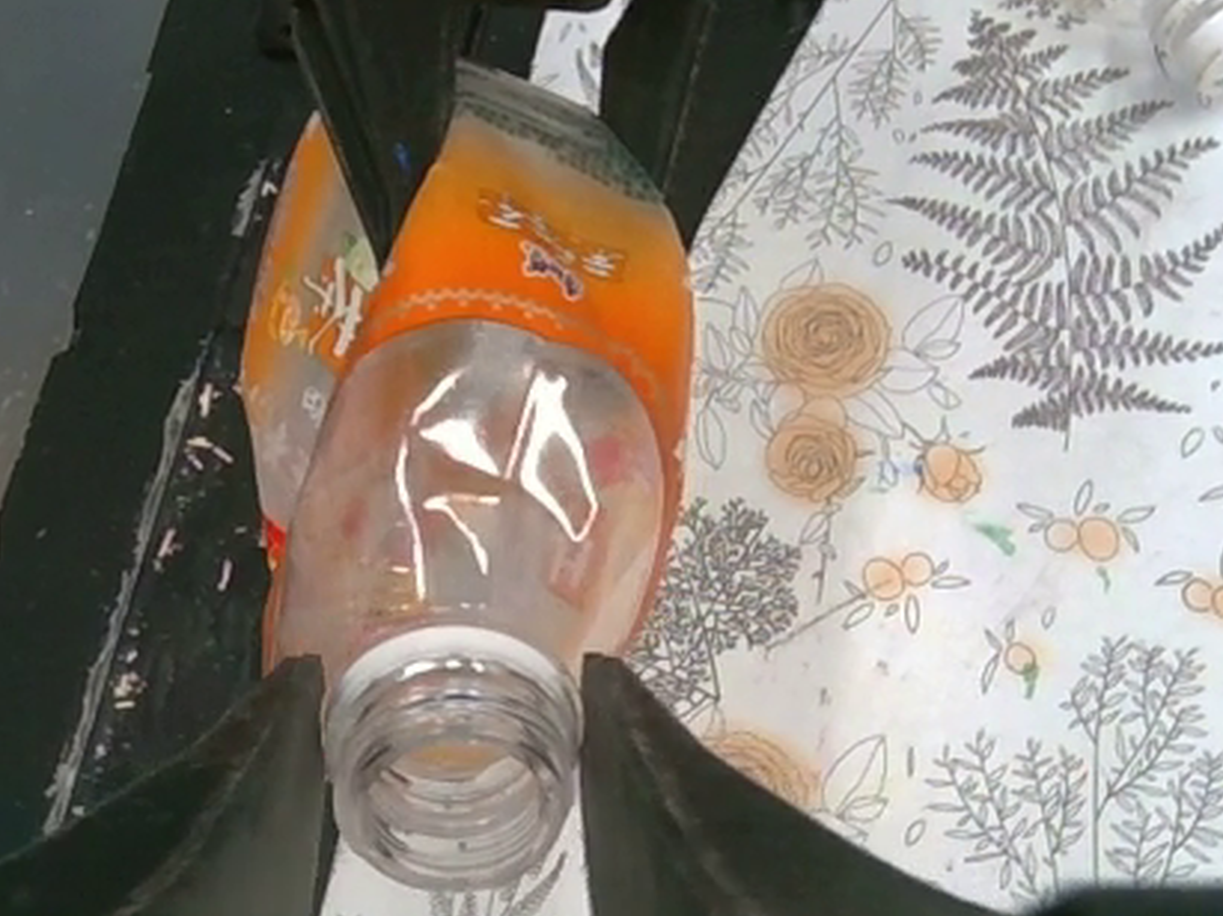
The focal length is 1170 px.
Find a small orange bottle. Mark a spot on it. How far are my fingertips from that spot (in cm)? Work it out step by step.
Where the fingertips would meet: pixel (454, 684), depth ≈ 14.9 cm
Small orange bottle: pixel (495, 483), depth ≈ 14.9 cm
Ahead = object depth - fingertip depth = 14.9 - 14.9 = 0.0 cm
Right of the fingertips ≈ 0.5 cm
Down from the fingertips ≈ -2.6 cm
Total distance = √(ahead² + right² + down²) = √(0.0² + 0.5² + (-2.6)²) = 2.6 cm
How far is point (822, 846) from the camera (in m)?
0.088
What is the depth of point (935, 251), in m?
0.370
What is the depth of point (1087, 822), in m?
0.305
